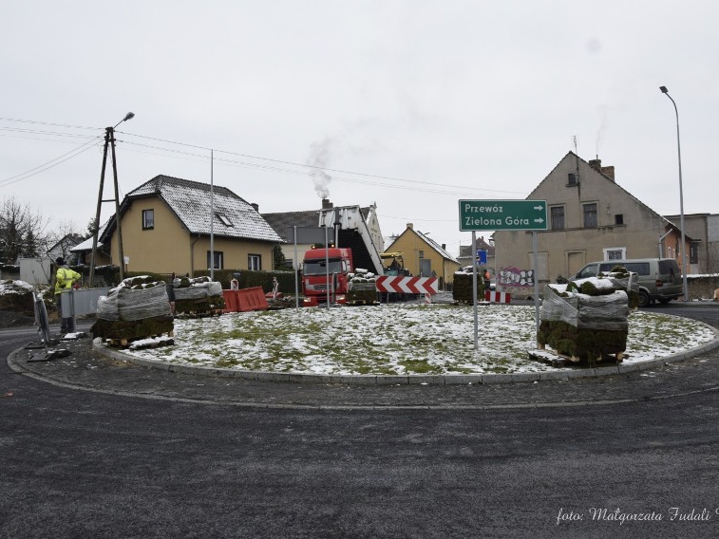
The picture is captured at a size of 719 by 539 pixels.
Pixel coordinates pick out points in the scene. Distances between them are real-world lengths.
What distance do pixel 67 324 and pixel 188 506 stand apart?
12437 mm

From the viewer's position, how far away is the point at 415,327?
42.8ft

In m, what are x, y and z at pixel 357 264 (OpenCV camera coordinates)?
(-0.08, -0.24, 25.92)

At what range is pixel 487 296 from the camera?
52.5ft

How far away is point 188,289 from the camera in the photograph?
704 inches

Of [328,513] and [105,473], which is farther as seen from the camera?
[105,473]

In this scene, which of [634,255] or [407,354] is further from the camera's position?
[634,255]

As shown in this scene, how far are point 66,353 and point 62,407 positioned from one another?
16.5 feet

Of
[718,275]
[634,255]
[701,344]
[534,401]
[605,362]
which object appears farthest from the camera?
[634,255]

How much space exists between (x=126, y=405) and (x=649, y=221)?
3561 centimetres

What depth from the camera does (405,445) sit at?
4.64 meters

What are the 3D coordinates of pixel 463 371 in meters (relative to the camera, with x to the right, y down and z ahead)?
(1.52, 1.48, 7.89)

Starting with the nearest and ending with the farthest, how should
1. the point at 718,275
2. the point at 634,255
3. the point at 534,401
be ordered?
1. the point at 534,401
2. the point at 718,275
3. the point at 634,255

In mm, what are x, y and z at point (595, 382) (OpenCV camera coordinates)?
(3272, 1577, 7483)

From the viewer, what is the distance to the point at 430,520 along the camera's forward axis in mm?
3162

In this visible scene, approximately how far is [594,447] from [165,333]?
9.17 meters

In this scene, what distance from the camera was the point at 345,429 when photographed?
522 cm

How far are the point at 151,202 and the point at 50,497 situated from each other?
118 ft

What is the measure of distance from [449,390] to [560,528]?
13.3 ft

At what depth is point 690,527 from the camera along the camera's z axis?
9.82 feet

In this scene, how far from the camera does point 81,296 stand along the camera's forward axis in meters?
13.4

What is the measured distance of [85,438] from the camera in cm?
500

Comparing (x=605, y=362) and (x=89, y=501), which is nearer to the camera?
(x=89, y=501)
